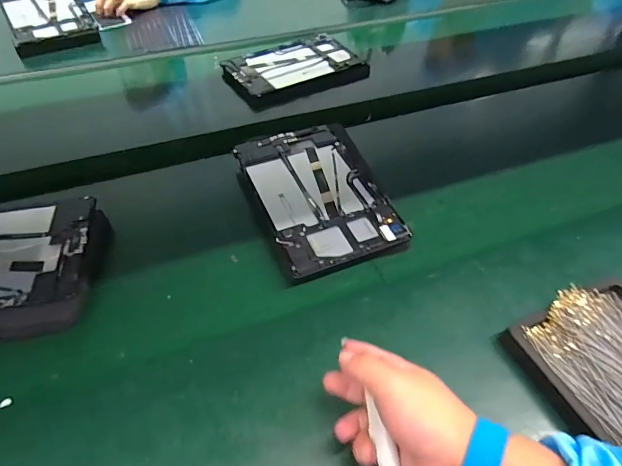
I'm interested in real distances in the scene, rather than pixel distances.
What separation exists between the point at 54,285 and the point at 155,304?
10.4 centimetres

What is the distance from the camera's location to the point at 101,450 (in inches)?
13.26

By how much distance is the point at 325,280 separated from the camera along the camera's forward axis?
0.460 m

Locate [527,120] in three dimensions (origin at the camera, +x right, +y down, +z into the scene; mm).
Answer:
(1137, -589, 2128)

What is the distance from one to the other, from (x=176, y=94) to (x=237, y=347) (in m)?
1.049

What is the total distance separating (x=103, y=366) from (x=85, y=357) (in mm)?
22

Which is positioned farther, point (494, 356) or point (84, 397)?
point (494, 356)

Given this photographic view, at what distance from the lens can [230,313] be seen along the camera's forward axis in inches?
16.85

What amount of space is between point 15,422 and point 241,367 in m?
0.199

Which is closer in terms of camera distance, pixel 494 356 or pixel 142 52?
pixel 494 356

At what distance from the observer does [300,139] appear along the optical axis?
0.588 meters

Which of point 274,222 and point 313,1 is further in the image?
point 313,1

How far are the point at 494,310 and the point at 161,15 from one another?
0.898 metres

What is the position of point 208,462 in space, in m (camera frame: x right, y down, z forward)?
(-0.084, 0.187, 0.330)

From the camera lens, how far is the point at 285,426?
13.77 inches

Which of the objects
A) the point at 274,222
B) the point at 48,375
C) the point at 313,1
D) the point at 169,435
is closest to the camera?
the point at 169,435

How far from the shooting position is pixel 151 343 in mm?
404

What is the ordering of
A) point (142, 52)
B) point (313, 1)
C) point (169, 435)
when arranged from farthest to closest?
point (313, 1)
point (142, 52)
point (169, 435)

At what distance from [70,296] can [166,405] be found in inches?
6.22

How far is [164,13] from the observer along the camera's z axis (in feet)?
2.944

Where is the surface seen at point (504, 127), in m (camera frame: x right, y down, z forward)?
(1.081, -0.589, 2.261)

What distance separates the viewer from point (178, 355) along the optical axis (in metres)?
0.396

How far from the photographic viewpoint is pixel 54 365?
38.7 centimetres
